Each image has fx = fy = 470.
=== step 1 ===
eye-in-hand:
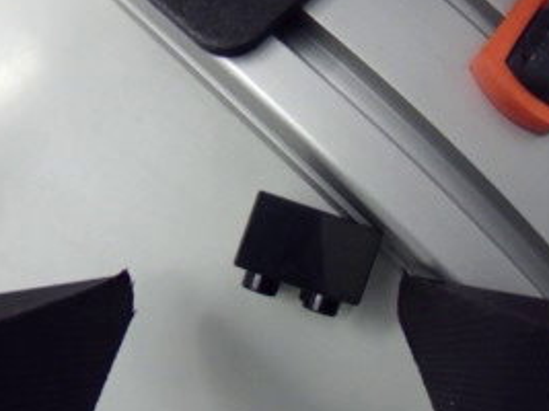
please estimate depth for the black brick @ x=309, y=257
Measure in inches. ~4.4 in
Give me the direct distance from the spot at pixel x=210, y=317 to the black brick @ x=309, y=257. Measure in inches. ~1.7 in
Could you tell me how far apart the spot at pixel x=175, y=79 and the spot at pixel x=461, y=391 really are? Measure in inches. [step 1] ~4.8 in
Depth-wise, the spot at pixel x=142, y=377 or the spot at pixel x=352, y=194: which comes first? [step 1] The spot at pixel x=352, y=194
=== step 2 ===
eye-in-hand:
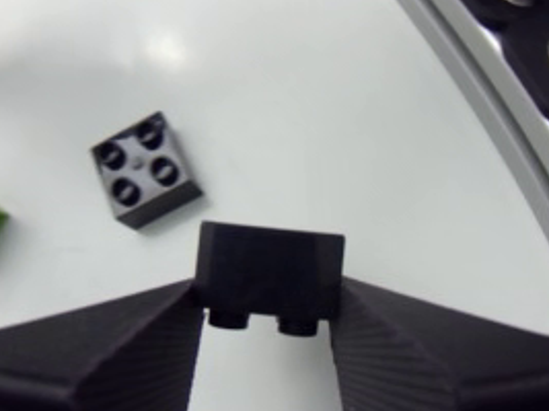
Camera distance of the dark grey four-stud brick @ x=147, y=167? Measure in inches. ~6.4 in
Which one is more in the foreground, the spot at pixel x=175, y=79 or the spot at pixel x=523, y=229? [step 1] The spot at pixel x=523, y=229
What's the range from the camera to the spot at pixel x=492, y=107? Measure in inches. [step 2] ~6.4 in
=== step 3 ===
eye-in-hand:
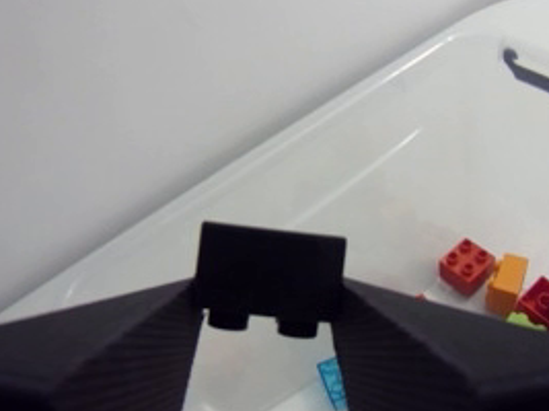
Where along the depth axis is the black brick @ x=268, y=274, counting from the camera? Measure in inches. ~4.0 in
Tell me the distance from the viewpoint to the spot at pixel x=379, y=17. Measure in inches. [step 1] ~4.2 in
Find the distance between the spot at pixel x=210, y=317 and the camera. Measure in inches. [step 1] ~5.5 in
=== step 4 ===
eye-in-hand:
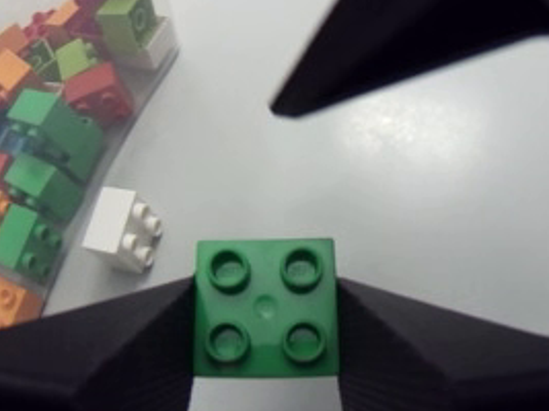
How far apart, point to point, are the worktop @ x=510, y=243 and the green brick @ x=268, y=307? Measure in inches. ~6.0 in
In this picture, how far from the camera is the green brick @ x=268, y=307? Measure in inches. ~4.0 in
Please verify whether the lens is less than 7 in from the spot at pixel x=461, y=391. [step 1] Yes
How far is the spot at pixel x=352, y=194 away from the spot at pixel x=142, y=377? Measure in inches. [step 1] ~3.4 in
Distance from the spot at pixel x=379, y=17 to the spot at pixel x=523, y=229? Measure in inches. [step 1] ~2.6 in
